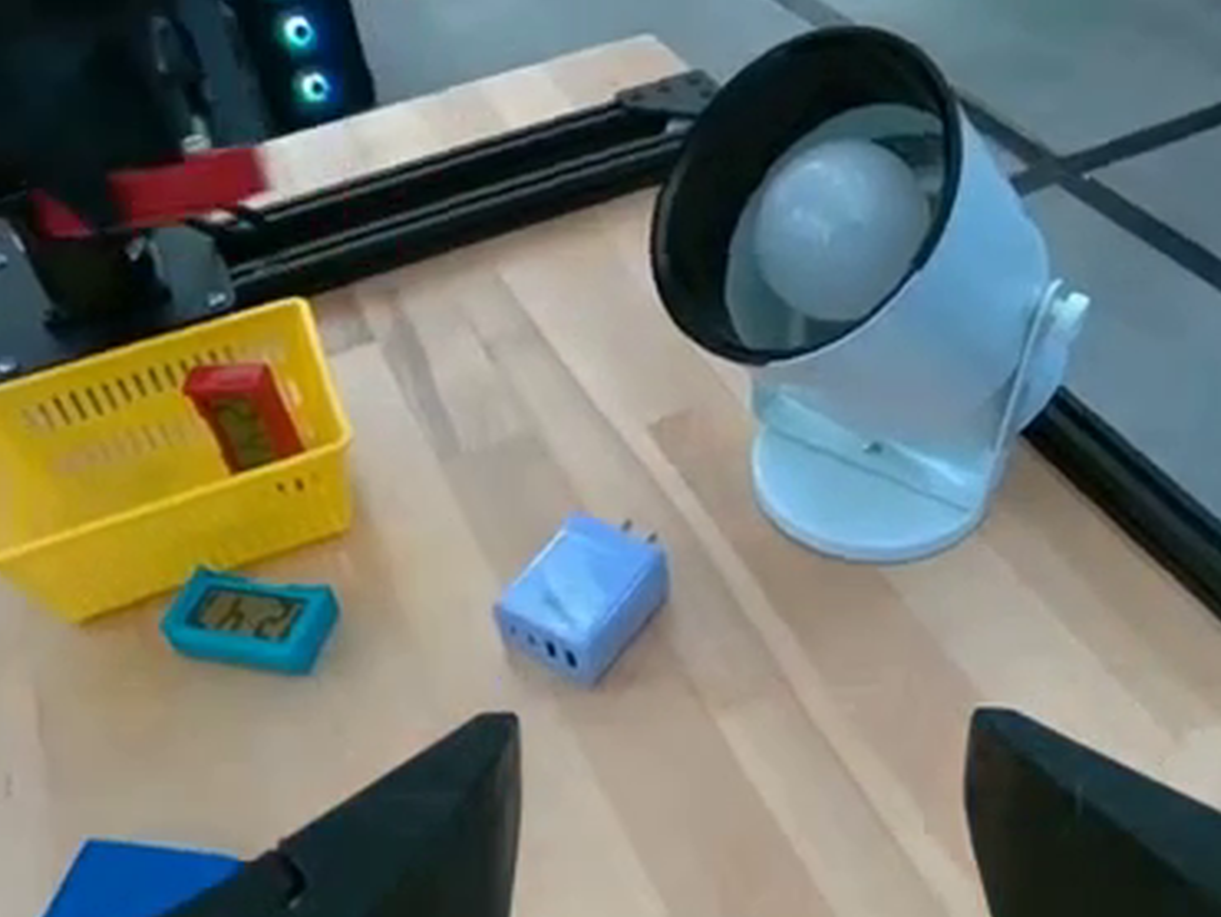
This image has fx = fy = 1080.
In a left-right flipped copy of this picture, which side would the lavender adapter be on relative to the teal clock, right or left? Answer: Left
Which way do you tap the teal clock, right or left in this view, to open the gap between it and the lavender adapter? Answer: Left
